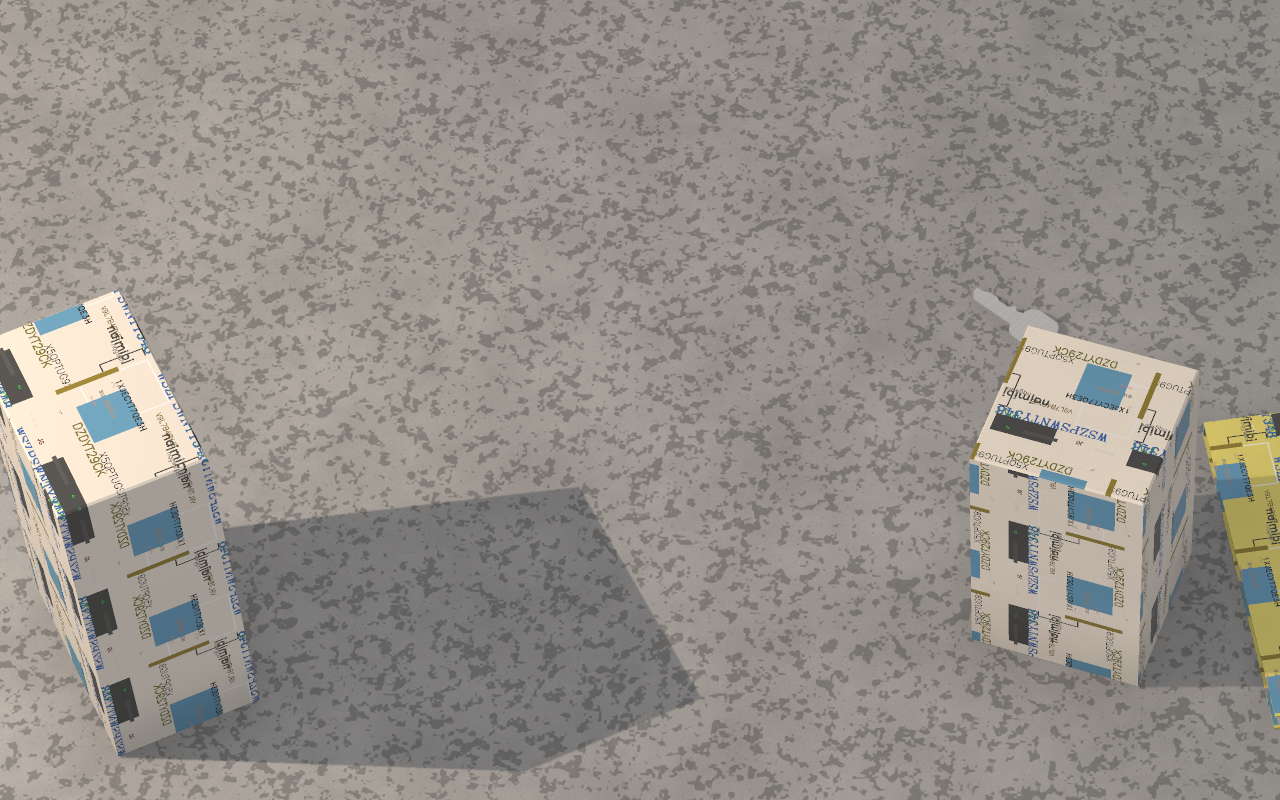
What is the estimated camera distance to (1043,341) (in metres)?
1.941

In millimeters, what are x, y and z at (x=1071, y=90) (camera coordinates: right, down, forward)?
(193, -139, 2187)

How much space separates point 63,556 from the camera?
189.8 centimetres

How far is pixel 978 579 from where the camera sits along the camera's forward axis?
1.968 metres

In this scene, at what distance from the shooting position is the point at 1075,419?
1.915 m

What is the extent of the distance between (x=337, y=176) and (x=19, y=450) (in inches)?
12.60

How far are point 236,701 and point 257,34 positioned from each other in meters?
0.376

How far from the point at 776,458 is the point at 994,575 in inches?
5.64

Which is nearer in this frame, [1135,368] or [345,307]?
[1135,368]

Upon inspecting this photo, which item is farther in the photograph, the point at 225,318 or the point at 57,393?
the point at 225,318

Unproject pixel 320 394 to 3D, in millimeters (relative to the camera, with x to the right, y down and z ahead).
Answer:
(-138, -2, 2104)

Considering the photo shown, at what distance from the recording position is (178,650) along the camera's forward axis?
1958mm

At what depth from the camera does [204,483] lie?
188.9 cm

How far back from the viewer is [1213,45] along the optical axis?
2.198 metres

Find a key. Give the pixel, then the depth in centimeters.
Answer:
[1014,316], 210.4 centimeters

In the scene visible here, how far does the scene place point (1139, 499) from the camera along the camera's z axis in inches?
74.38

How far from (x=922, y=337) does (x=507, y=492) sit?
0.193 m

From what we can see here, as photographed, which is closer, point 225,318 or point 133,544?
point 133,544
